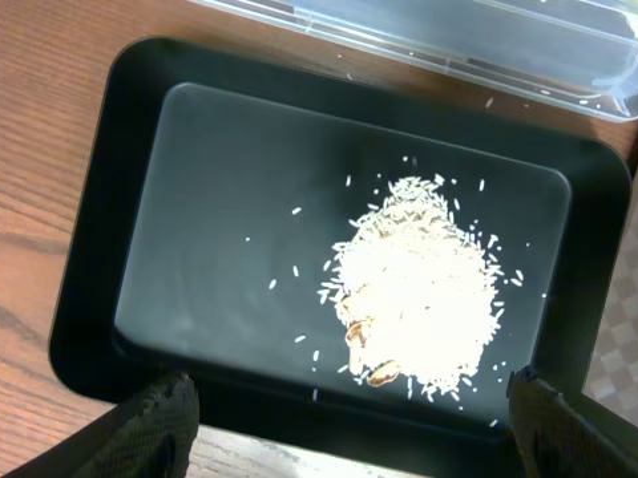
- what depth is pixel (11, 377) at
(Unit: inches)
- I'd say 10.7in.
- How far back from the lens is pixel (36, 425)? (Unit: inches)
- The depth is 10.7in.
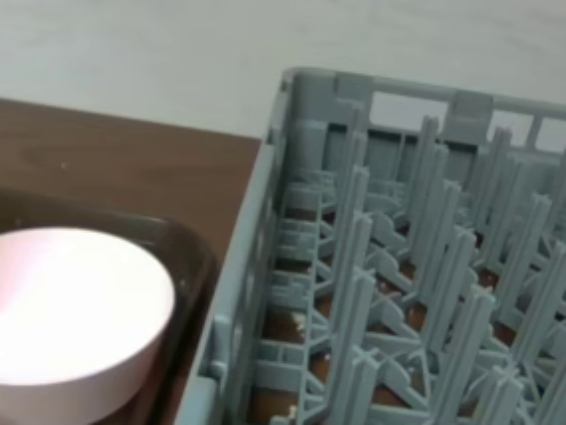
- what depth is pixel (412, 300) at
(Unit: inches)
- I'd say 15.8in.
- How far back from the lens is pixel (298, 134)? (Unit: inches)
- The depth is 20.4in.
